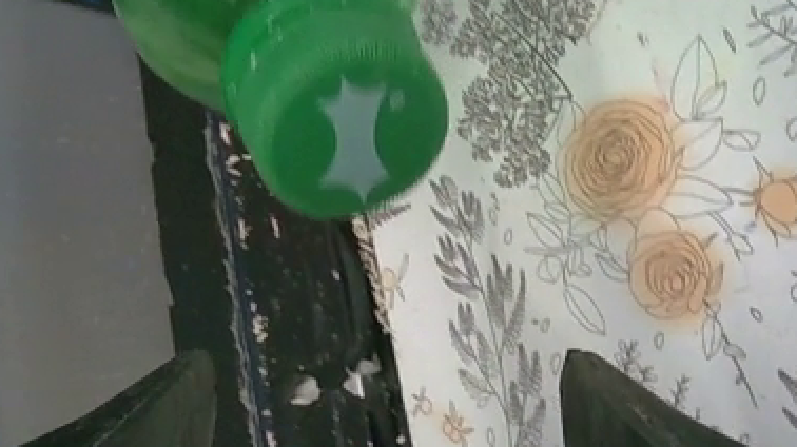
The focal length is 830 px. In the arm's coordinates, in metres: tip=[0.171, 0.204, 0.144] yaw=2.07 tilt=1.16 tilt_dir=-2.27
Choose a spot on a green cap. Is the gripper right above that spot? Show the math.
Green cap: pixel (336, 98)
Going straight down, the gripper lands at: (675, 379)
Error right in the image ≈ 0.023 m (measured parallel to the ground, though from here the point appears left of the landing spot)
Error up in the image ≈ 0.035 m
Image right, in the arm's axes = (cos(yaw), sin(yaw)) = (cos(2.07), sin(2.07)) = (-0.479, 0.878)
Image up, in the arm's axes = (-sin(yaw), cos(yaw)) = (-0.878, -0.479)
Move = error right * image right + error up * image up = 0.023 * (-0.479, 0.878) + 0.035 * (-0.878, -0.479) = (-0.042, 0.003) m
Goal = tip + move = (0.171, 0.204) + (-0.042, 0.003) = (0.129, 0.207) m
Distance to move = sqrt((-0.042)^2 + 0.003^2) = 0.042 m
Lined up (within 0.02 m)? 0.042 >= 0.02, so no
